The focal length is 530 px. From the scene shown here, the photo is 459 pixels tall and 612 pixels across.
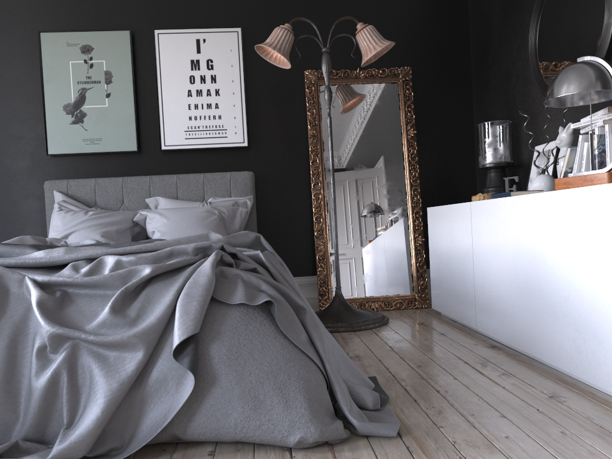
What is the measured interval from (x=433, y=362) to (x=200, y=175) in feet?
8.74

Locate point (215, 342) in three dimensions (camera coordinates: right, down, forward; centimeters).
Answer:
(-34, 38, 196)

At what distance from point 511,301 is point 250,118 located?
286 centimetres

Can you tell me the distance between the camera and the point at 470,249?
352cm

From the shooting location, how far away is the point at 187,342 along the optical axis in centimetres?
193

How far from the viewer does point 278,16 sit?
4.79 meters

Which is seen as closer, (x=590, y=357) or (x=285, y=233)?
(x=590, y=357)

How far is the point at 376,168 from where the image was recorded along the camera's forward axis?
4.78 meters

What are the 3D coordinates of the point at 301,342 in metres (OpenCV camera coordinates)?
(-0.02, 0.40, 2.07)

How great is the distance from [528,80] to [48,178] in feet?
13.2

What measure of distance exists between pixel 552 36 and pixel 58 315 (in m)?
3.41

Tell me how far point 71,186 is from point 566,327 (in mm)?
3916

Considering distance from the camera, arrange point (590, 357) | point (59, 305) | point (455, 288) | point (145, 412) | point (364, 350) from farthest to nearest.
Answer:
point (455, 288)
point (364, 350)
point (590, 357)
point (59, 305)
point (145, 412)

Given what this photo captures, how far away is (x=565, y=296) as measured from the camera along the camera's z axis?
2425 millimetres

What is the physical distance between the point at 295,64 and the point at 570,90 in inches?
117

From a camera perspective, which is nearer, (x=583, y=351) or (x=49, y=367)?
(x=49, y=367)

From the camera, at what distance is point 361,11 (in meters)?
4.85

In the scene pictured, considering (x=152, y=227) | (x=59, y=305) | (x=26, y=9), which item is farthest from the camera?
(x=26, y=9)

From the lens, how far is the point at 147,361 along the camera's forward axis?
1.94 meters

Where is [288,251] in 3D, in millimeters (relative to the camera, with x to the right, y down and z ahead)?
(-161, 108, 4840)

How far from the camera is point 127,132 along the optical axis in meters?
4.66

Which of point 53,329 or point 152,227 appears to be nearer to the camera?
point 53,329

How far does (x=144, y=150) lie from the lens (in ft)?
15.5
